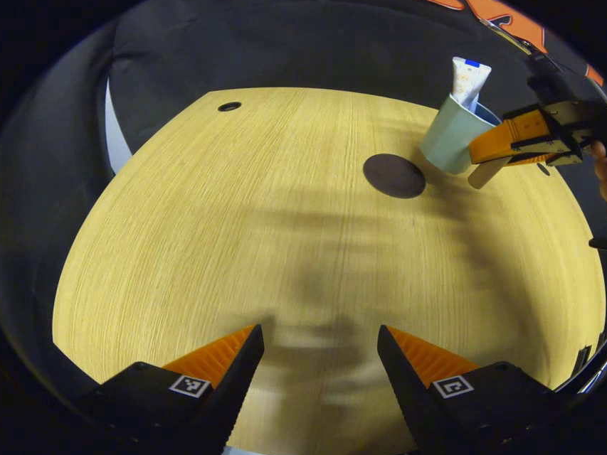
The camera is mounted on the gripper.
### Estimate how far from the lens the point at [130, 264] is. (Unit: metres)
Roughly 0.194 metres from the viewpoint.

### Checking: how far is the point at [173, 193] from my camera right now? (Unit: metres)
About 0.248 metres from the camera.

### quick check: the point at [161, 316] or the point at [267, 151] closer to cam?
That's the point at [161, 316].

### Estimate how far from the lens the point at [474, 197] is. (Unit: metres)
0.253 metres.

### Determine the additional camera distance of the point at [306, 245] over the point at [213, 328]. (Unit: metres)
0.043 metres, approximately.

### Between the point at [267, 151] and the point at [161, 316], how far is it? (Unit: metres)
Straight line: 0.255 metres.

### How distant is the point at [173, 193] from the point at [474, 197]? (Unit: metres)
About 0.401 metres, straight-line.

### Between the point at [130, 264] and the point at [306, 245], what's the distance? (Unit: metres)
Somewhere around 0.196 metres.

